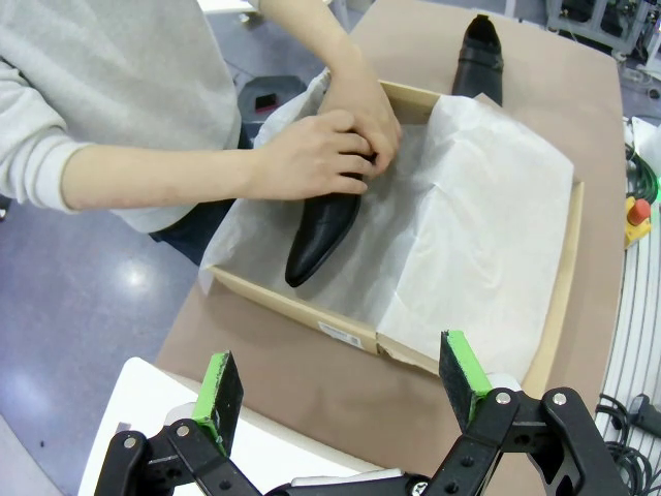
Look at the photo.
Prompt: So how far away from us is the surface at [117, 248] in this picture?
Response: It's 178.3 centimetres away.

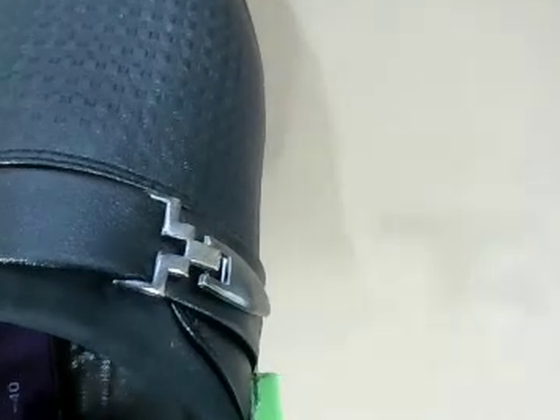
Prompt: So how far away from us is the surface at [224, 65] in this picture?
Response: It's 14.8 centimetres away.

